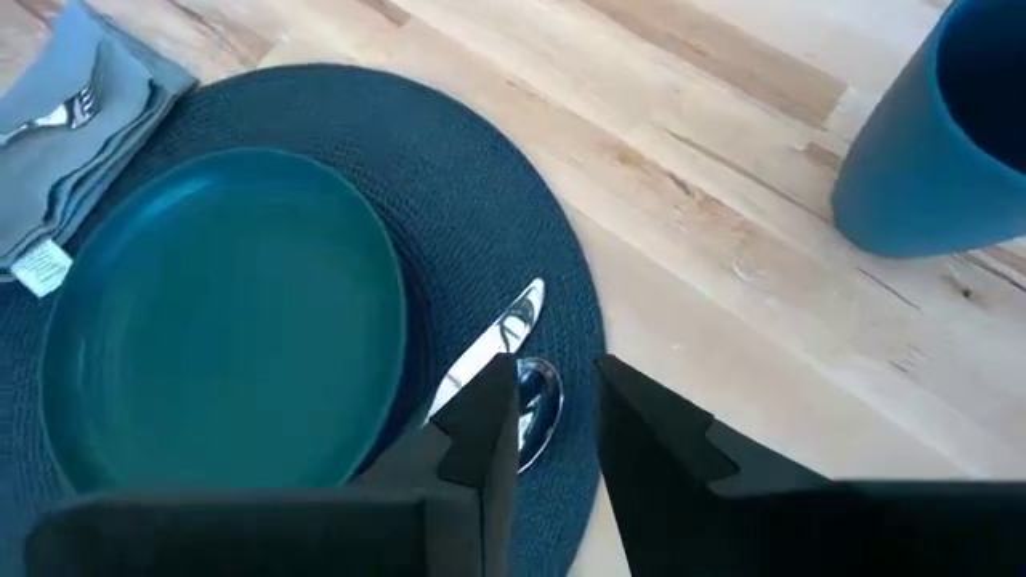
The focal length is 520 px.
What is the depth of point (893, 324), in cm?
23.2
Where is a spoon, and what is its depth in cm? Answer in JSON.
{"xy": [533, 393], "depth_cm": 22.4}
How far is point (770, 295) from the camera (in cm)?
24.5
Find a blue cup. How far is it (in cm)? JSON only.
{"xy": [946, 137], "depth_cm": 15.2}
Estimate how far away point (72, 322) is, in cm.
28.7
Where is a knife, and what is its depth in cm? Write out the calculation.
Location: (488, 340)
Opposite edges: (425, 420), (544, 295)
Size in pixels = sqrt((544 - 425)^2 + (420 - 295)^2) = 173 px
Actual size ≈ 8.6 cm
Depth = focal length * actual size / size in pixels = 520 * 8.6 / 173 = 25.8 cm
